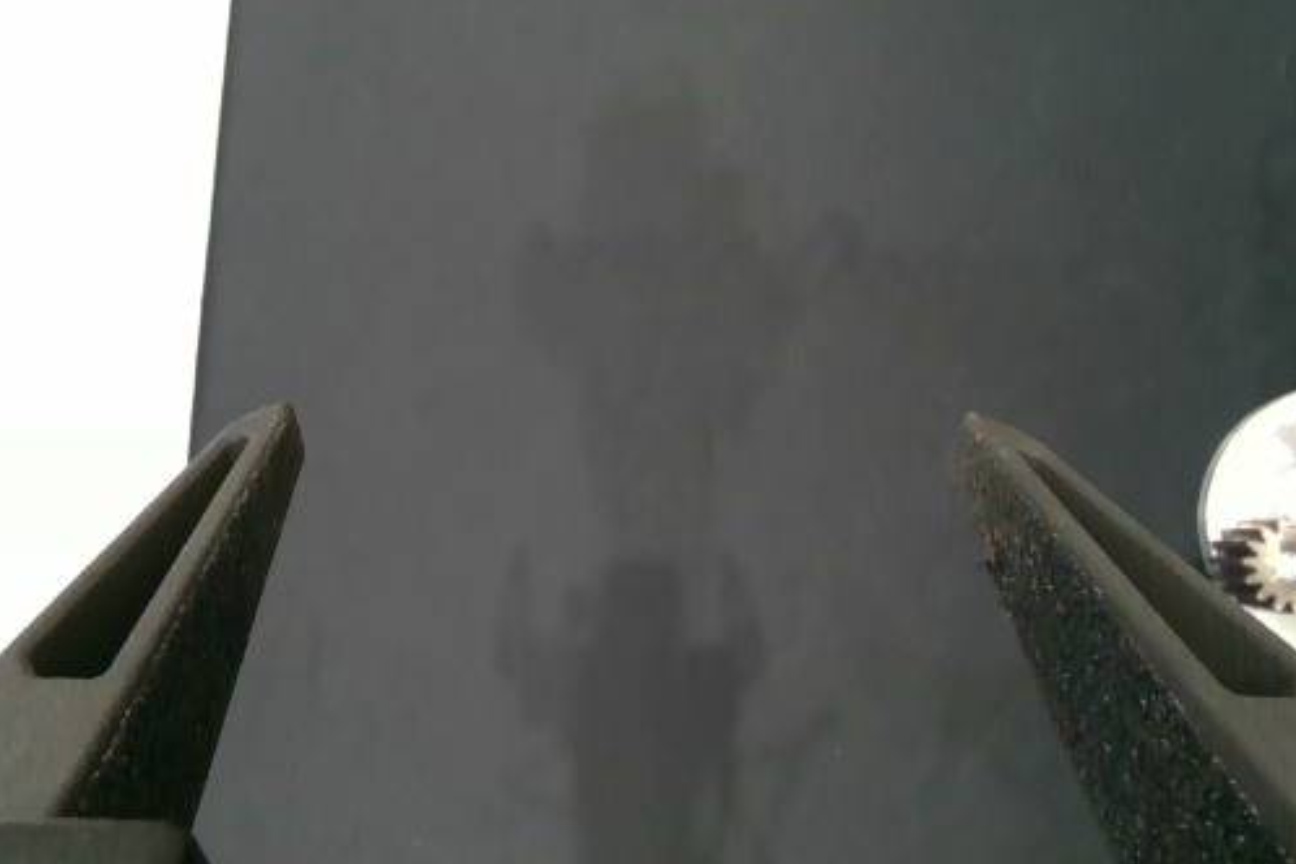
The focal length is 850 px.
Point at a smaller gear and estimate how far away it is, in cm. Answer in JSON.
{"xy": [1281, 563], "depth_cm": 39.0}
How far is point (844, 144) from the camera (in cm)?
46.0
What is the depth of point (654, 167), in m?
0.469
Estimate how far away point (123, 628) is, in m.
0.087
